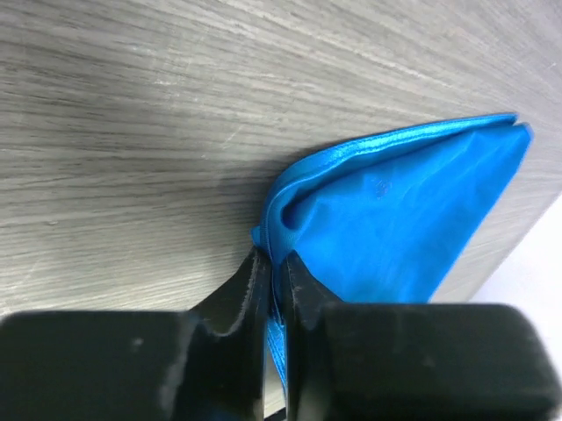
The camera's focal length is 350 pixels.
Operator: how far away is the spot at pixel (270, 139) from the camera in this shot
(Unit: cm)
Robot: Close to 13 centimeters.
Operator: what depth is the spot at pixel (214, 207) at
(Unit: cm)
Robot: The camera is 13 centimeters from the spot at pixel (214, 207).
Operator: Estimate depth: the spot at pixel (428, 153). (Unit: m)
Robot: The depth is 0.19 meters.
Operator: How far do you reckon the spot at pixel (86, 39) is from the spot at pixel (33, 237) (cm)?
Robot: Somewhere around 6 centimeters.
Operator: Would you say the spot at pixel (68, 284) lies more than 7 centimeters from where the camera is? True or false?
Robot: True.
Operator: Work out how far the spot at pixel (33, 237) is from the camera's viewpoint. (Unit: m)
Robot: About 0.10 meters from the camera.
